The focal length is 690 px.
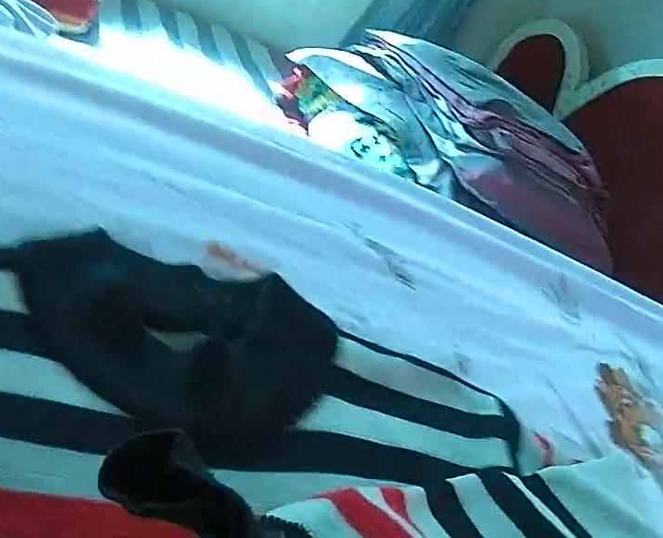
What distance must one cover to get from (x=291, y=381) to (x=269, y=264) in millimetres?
96

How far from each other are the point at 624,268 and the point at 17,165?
4.910 feet

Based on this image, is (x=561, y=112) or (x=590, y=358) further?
(x=561, y=112)

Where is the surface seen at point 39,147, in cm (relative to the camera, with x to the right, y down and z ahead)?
(-15.7, -7.1, 35.0)

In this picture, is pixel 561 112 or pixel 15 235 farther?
pixel 561 112

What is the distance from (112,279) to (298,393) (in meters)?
0.098

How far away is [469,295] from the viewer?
0.507m

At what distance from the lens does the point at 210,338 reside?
28.7cm

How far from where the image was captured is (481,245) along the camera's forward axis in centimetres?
59.2

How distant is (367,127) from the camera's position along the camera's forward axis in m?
1.313

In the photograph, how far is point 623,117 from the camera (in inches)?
65.17

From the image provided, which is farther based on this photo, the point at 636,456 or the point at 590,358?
the point at 590,358

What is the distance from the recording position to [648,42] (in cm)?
174.1

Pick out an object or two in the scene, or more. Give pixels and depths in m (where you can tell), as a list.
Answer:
- black collar (178,347): 0.288 m
- flowered bedsheet (77,125): 0.387 m
- sweater (169,485)

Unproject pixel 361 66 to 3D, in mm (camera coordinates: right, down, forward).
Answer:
(72, -444, 1465)

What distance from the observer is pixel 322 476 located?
11.05 inches

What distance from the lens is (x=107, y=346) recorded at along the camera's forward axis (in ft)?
0.859

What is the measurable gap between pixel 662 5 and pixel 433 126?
1048 mm
